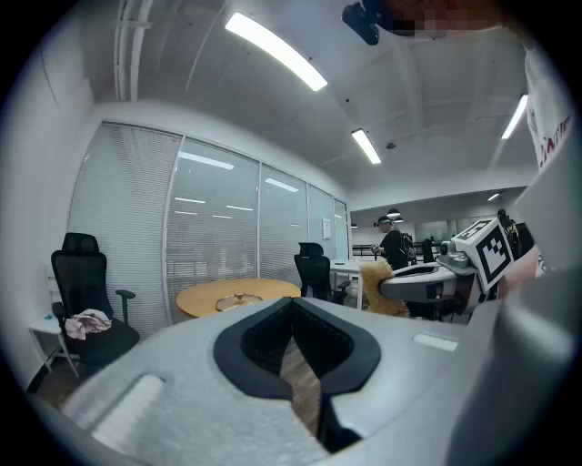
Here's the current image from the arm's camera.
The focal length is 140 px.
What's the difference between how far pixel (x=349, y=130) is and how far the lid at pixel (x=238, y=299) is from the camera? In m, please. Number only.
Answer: 1.71
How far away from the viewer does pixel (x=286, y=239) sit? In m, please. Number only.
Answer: 2.26
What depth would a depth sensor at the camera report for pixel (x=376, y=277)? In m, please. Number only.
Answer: 0.18
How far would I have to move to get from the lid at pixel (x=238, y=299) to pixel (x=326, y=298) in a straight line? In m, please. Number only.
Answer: 1.05
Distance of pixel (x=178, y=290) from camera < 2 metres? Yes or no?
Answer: yes
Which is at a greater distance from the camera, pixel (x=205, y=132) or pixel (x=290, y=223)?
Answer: pixel (x=290, y=223)
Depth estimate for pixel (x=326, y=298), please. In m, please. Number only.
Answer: 1.47
